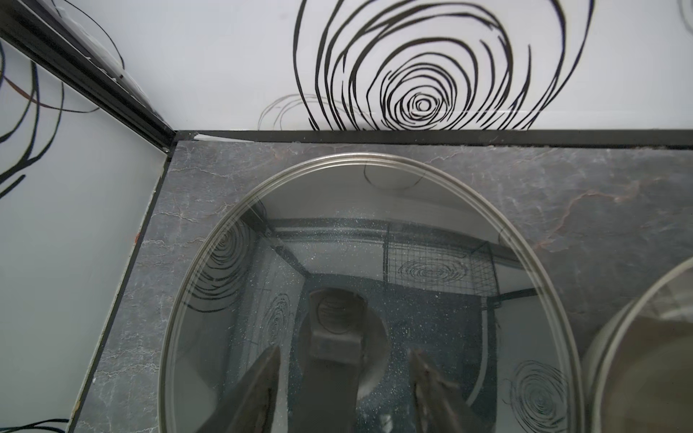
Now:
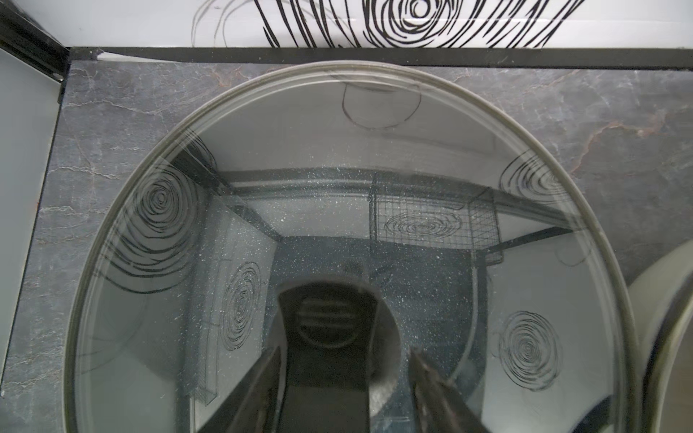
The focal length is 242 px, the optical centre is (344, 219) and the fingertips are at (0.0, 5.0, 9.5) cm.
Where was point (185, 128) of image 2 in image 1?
[253, 195]
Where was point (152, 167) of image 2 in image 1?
[229, 220]
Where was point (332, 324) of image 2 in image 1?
[339, 316]
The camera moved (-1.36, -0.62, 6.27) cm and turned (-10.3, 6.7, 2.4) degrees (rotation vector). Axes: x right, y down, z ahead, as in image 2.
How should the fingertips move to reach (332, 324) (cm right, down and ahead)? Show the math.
Match in image 1: (339, 316)
Lens distortion: small
Corrected for the turn = (339, 316) rotated by (10.3, -6.7, -2.4) degrees = (314, 270)
Parallax in y = 270 − 324 = -54 px
Pixels from centre = 270 − 219 = 51 px
Depth = (focal length × move down − pixels from centre × move ahead) / parallax = (242 × (-0.62) − 51 × 6.27) / (-54) = (-150.04 − 319.77) / (-54) = -469.81 / (-54) = 8.7 cm
Right of the camera ≈ -0.4 cm
Down from the camera ≈ 3.5 cm
Offset = (right, down, depth) − fingertips = (-0.4, 3.5, 8.7) − (0.0, 5.0, 9.5) = (-0.4, -1.5, -0.8) cm
Between the fingers? maybe
